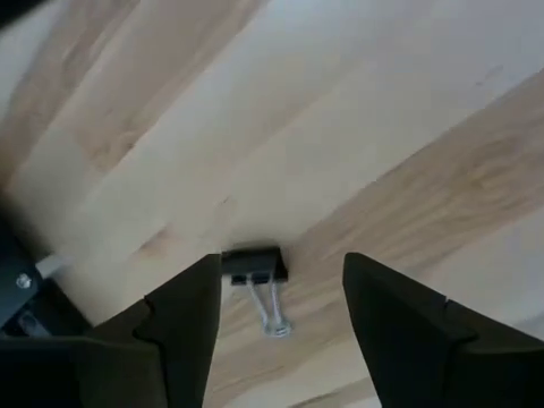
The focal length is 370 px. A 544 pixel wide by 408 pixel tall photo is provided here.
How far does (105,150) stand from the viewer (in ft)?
0.66

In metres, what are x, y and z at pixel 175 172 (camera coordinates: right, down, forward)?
(-0.052, -0.017, 0.195)

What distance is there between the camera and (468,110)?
0.15 meters

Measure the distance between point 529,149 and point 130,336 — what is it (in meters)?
0.16

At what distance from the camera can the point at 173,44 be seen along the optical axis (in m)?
0.17

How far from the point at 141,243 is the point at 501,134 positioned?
0.19 meters

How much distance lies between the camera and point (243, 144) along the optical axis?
0.18 m

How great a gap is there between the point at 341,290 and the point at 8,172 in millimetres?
222

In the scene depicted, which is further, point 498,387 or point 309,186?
point 309,186

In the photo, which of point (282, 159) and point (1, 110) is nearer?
point (282, 159)

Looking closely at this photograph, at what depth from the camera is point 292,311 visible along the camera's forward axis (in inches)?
7.97

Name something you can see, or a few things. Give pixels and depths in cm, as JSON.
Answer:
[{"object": "small black binder clip", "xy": [256, 272], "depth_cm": 18.6}]

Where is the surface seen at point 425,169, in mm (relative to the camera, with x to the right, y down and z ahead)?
(65, -15, 160)

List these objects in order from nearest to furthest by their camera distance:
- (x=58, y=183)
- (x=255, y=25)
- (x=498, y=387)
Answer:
(x=498, y=387)
(x=255, y=25)
(x=58, y=183)

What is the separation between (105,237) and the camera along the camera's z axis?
22.3cm

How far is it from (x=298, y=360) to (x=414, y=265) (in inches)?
3.50

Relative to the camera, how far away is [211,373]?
0.775 feet

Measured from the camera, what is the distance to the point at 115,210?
0.21 m
